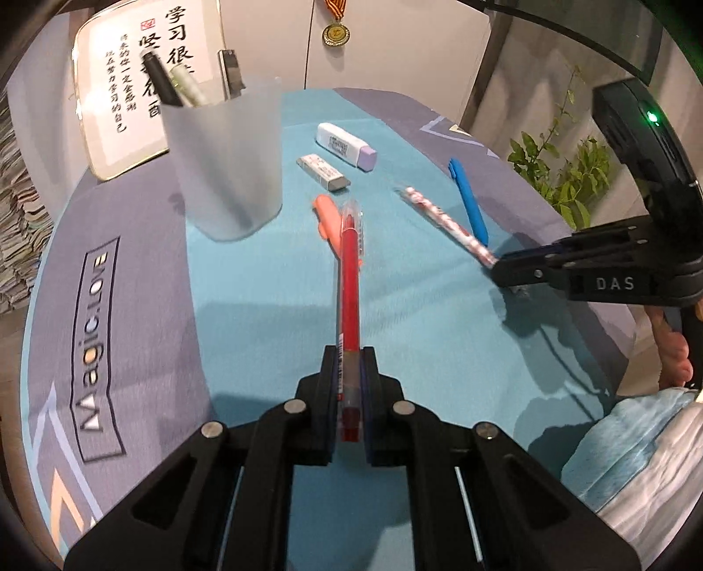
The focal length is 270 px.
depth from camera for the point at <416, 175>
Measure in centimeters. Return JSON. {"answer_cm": 24.3}
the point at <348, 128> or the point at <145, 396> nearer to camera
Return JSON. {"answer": "point at <145, 396>"}
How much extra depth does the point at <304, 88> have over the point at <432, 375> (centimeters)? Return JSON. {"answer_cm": 38.8}
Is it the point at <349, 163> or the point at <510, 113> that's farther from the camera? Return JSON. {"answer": "point at <510, 113>"}
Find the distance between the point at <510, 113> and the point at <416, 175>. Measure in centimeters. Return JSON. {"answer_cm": 77.1}
